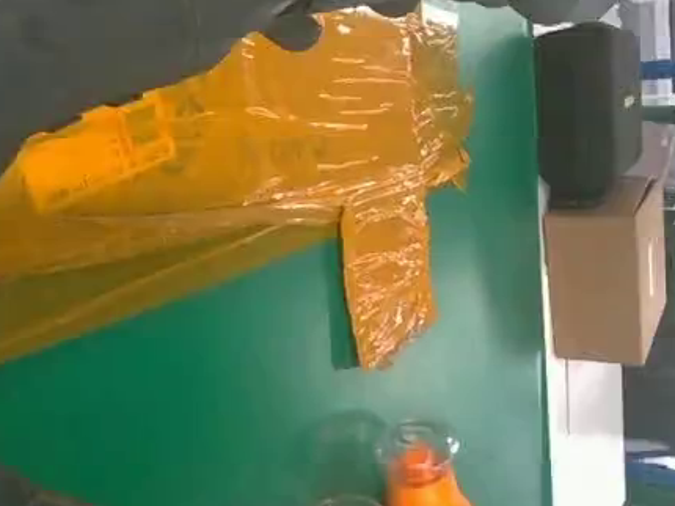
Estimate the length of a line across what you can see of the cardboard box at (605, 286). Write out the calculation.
Real size ≈ 21.0 cm
Edge pixels: (603, 204), (608, 362)
Size in pixels = √((608 - 603)² + (362 - 204)²) = 158 px
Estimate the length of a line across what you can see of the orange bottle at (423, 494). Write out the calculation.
Real size ≈ 5.5 cm
Edge pixels: (387, 495), (461, 493)
Size in pixels = √((461 - 387)² + (495 - 493)²) = 74 px
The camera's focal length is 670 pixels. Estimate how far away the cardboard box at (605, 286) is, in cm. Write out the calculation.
Depth = focal length × real size / size in pixels = 670 × 21.0 / 158 = 89.1 cm
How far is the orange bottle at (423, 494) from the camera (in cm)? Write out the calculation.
Depth = focal length × real size / size in pixels = 670 × 5.5 / 74 = 49.8 cm
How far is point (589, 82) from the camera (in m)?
0.84
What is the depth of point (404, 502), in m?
0.47
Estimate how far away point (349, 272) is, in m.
0.46
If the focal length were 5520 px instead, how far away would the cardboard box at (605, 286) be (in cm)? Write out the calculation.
Depth = focal length × real size / size in pixels = 5520 × 21.0 / 158 = 733.7 cm
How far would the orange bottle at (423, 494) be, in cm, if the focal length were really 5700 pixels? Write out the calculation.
Depth = focal length × real size / size in pixels = 5700 × 5.5 / 74 = 423.6 cm
